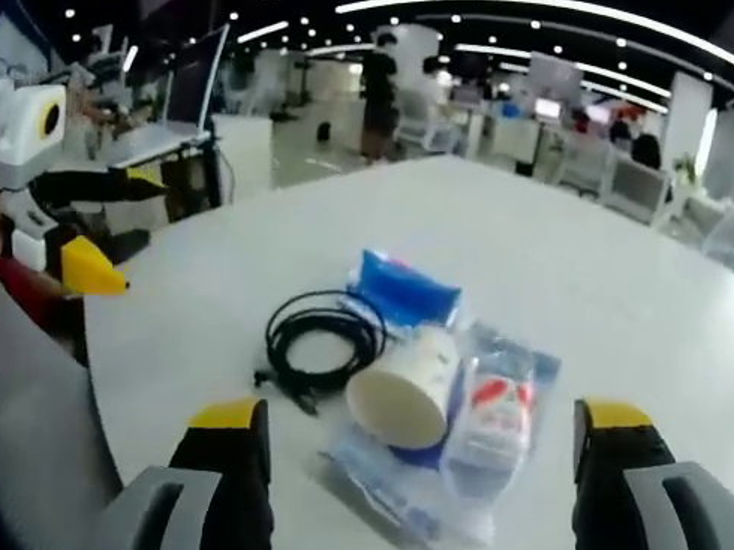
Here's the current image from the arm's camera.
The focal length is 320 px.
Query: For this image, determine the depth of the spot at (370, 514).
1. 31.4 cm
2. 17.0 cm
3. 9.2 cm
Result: 2. 17.0 cm
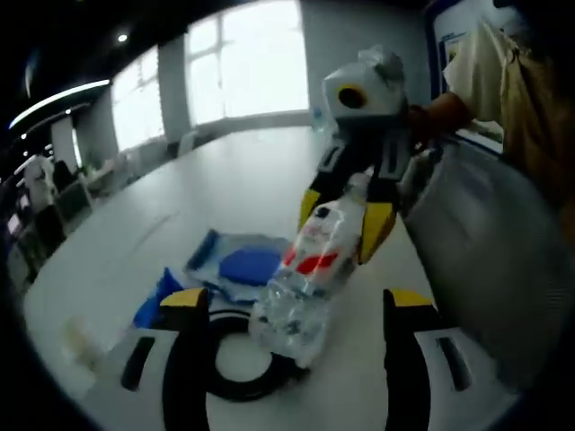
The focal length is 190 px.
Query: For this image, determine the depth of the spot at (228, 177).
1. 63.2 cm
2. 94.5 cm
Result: 1. 63.2 cm
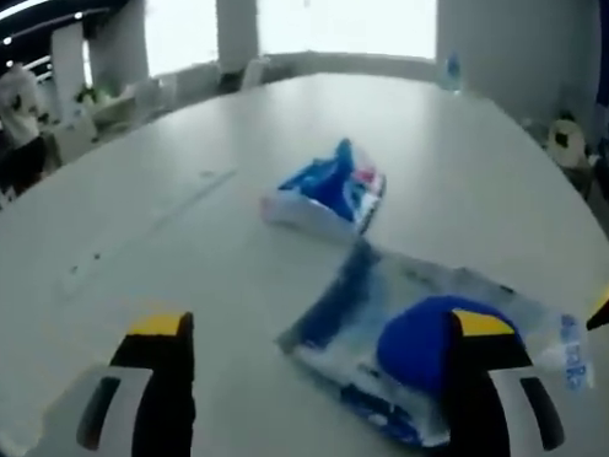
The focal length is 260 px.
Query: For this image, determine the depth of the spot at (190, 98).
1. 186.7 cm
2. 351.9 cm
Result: 1. 186.7 cm
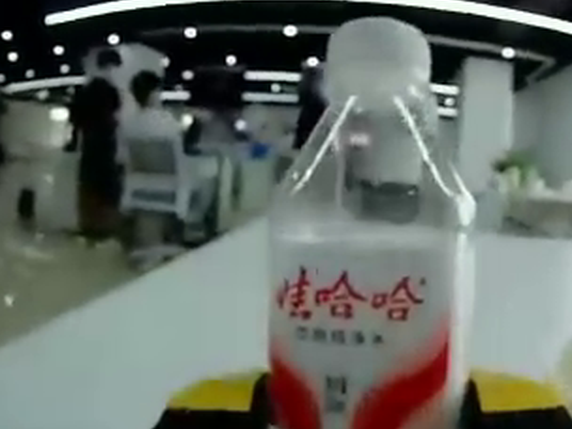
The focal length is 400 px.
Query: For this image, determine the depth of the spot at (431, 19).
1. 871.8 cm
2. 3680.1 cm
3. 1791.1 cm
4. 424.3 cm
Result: 4. 424.3 cm
